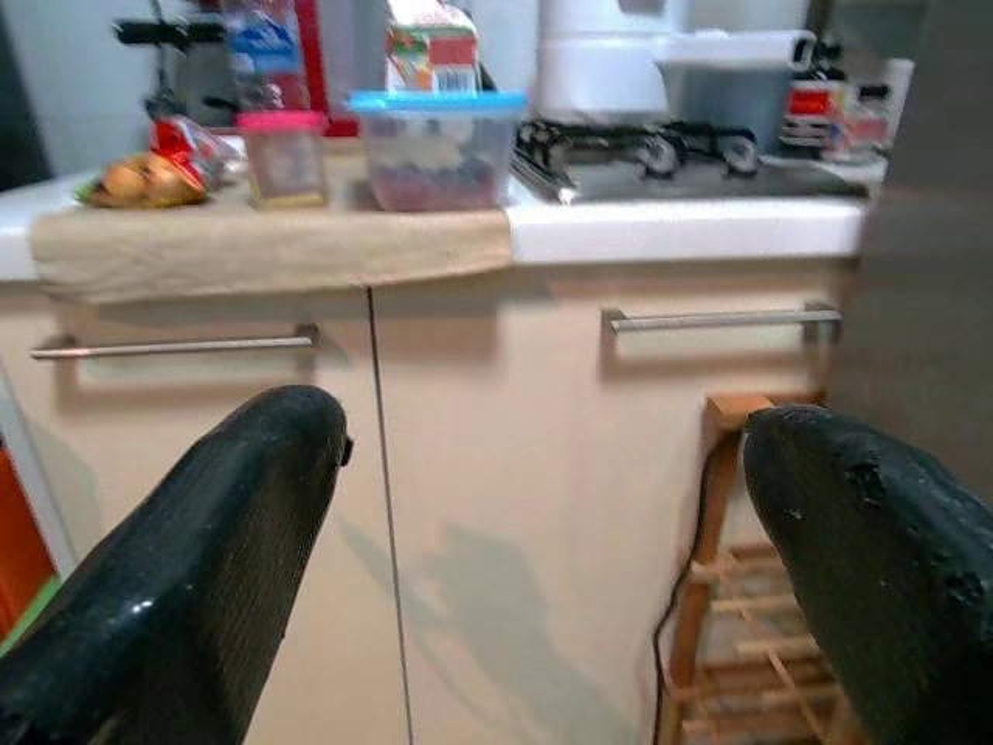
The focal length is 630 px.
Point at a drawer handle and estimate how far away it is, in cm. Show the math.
Pixel: (818, 314)
Edge pixels: (604, 320), (841, 317)
Span in the image = √((841 − 604)² + (320 − 317)²) = 237 px
Real span ≈ 20.3 cm
Distance from the camera = focal length × real span / span in the image = 630 × 20.3 / 237 = 54.0 cm
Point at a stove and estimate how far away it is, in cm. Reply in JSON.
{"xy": [649, 174], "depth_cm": 53.1}
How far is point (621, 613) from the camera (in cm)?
65.7
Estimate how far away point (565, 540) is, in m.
0.60
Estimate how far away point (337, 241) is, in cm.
42.3
